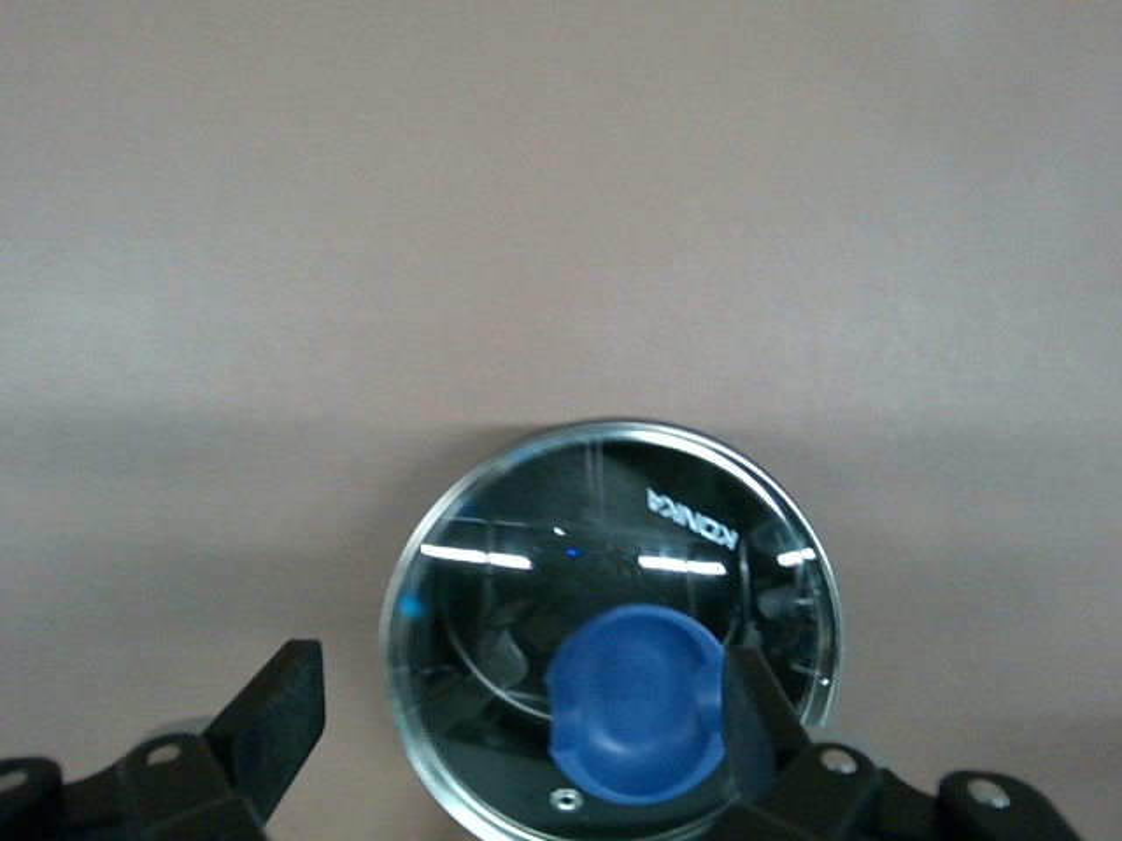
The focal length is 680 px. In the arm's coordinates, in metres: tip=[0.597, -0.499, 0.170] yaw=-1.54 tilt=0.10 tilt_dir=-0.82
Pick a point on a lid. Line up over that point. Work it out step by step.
Lid: at (526, 579)
Spot straight below the gripper: (521, 577)
Offset right in the image ≈ 0.002 m
Offset up in the image ≈ 0.000 m
Image right, in the arm's axes = (cos(yaw), sin(yaw)) = (cos(-1.54), sin(-1.54)) = (0.031, -1.000)
Image up, in the arm's axes = (-sin(yaw), cos(yaw)) = (1.000, 0.031)
Move = offset right × image right + offset up × image up = 0.002 × (0.031, -1.000) + 0.000 × (1.000, 0.031) = (0.000, -0.002) m
Target = tip + move = (0.597, -0.499) + (0.000, -0.002) = (0.597, -0.501) m
Length of the move = √(0.000² + (-0.002)²) = 0.002 m
Lined up before the move (within 0.02 m)? 0.002 < 0.02, so yes
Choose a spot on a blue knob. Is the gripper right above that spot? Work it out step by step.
Blue knob: at (639, 705)
Spot straight below the gripper: (521, 577)
Offset right in the image ≈ 0.035 m
Offset up in the image ≈ -0.024 m
Image right, in the arm's axes = (cos(yaw), sin(yaw)) = (cos(-1.54), sin(-1.54)) = (0.031, -1.000)
Image up, in the arm's axes = (-sin(yaw), cos(yaw)) = (1.000, 0.031)
Move = offset right × image right + offset up × image up = 0.035 × (0.031, -1.000) + (-0.024) × (1.000, 0.031) = (-0.023, -0.036) m
Target = tip + move = (0.597, -0.499) + (-0.023, -0.036) = (0.574, -0.535) m
Length of the move = √((-0.023)² + (-0.036)²) = 0.043 m
Lined up (within 0.02 m)? 0.043 ≥ 0.02, so no
